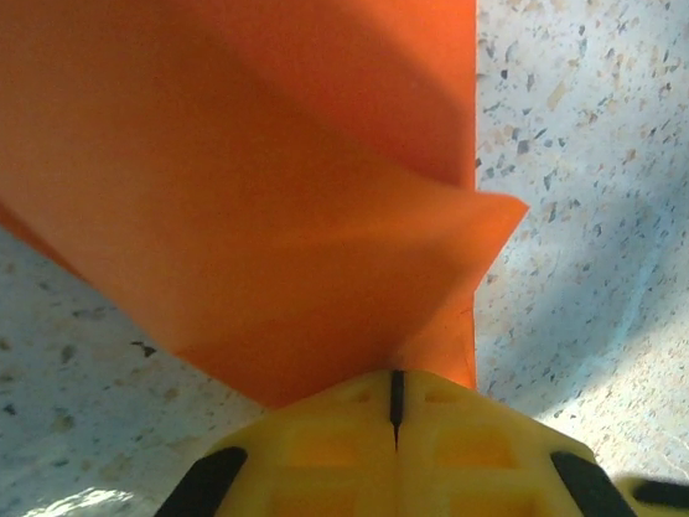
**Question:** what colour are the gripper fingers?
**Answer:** yellow with black parts

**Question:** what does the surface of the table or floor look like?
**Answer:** it's pale and speckled with small dark and tan flecks, like terrazzo.

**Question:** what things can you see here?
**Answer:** a folded sheet, gripper fingers and a surface

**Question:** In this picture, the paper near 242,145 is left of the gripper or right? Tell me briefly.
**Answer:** Measured against the claw, the paper near 242,145 lies left.

